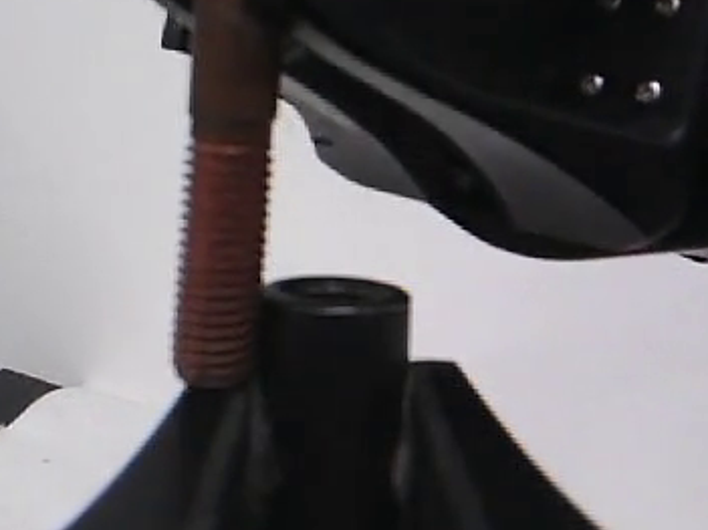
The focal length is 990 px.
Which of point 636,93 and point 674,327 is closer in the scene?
point 636,93

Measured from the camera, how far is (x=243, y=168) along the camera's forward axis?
98mm

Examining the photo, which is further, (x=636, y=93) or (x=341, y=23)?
(x=636, y=93)

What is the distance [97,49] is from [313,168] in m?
0.193

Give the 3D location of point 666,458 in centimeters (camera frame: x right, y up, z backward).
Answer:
(20.9, -12.8, -70.5)

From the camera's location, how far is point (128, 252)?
0.793m

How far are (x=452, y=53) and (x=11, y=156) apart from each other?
0.755 meters

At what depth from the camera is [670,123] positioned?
131mm

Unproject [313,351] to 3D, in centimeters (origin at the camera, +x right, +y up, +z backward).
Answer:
(-0.4, -0.9, -10.3)

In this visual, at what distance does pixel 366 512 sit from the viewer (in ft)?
0.355

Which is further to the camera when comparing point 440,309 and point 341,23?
point 440,309

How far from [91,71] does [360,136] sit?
0.651 meters

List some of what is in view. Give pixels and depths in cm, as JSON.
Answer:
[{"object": "short black cylindrical sleeve", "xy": [335, 339], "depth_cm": 10.3}, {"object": "copper-coloured threaded metal bolt", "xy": [220, 218], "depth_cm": 9.9}]

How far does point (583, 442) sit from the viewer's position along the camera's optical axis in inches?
28.34

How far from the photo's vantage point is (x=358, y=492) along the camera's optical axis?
0.352 feet

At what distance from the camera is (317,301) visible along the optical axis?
106mm

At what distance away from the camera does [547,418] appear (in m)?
0.722

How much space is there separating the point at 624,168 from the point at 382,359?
45 millimetres
